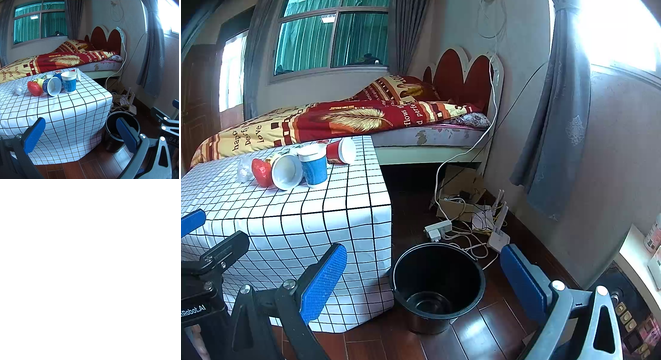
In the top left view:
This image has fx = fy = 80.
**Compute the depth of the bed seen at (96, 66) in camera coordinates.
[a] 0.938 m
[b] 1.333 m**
a

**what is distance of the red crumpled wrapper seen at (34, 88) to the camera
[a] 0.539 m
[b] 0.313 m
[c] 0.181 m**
b

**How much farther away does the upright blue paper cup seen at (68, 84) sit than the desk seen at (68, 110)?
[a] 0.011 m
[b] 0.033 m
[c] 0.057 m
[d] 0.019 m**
c

